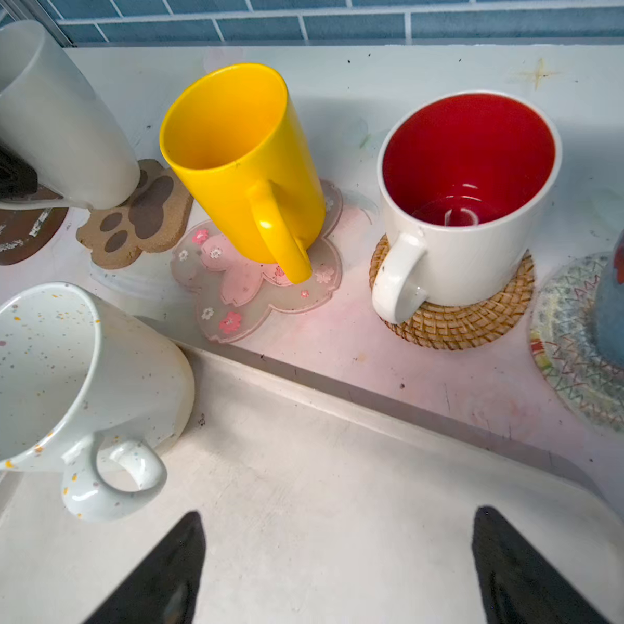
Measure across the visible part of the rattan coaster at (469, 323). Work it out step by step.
True span ≈ 8.4 cm
Opposite edges: (413, 343), (533, 285)
Span in the image = sqrt((533 - 413)^2 + (343 - 285)^2) = 133 px
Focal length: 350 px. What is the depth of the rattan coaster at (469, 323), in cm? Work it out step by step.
Distance from the camera = focal length * true span / span in the image = 350 * 8.4 / 133 = 22.1 cm
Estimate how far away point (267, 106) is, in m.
0.229
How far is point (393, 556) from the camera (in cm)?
19.2
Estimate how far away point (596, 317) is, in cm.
19.3
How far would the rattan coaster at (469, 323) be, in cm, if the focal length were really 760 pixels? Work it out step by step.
Distance from the camera = focal length * true span / span in the image = 760 * 8.4 / 133 = 48.0 cm
